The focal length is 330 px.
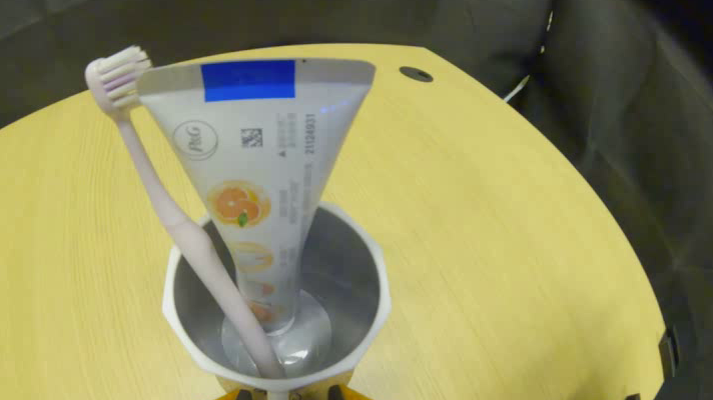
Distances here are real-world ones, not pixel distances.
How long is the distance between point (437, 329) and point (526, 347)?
0.340 feet

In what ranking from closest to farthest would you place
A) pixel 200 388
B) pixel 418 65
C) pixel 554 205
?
pixel 200 388 < pixel 554 205 < pixel 418 65

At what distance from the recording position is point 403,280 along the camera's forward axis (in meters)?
0.256

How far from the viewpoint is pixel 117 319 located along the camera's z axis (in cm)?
17.5

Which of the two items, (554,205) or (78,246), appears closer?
(78,246)

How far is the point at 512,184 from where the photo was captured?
0.384m

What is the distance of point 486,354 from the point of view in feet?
0.750

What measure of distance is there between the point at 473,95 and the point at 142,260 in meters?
0.573

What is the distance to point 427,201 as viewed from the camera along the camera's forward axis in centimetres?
32.2

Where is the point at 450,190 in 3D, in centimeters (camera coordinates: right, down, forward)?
(10.2, -1.5, 34.2)

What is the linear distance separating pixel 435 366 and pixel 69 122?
557 mm

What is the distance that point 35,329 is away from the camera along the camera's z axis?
0.142 m

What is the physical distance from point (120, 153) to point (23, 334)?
9.50 inches

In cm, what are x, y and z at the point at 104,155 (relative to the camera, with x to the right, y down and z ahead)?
(-27.5, -7.7, 28.0)

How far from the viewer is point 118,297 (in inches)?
7.37

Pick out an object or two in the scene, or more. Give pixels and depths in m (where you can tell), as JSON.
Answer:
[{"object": "cup", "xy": [373, 297]}, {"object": "desktop", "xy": [27, 297], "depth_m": 0.156}]

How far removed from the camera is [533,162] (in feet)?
1.443

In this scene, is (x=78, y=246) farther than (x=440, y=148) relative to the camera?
No
